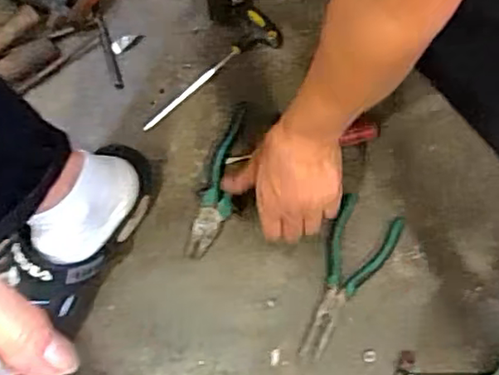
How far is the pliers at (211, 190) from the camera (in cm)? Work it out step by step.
Edges: (238, 105), (202, 256)
Actual size parallel to the image plane ≈ 18.7 cm
Size in pixels = √((238 − 202)² + (256 − 105)²) = 155 px
Focal length ≈ 600 px
Depth = focal length × actual size ÷ size in pixels = 600 × 18.7 ÷ 155 = 72.4 cm
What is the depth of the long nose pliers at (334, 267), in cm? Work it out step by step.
Edges: (401, 217), (301, 358)
Actual size parallel to the image plane ≈ 20.1 cm
Size in pixels = √((401 − 301)² + (358 − 217)²) = 173 px
Depth = focal length × actual size ÷ size in pixels = 600 × 20.1 ÷ 173 = 69.7 cm
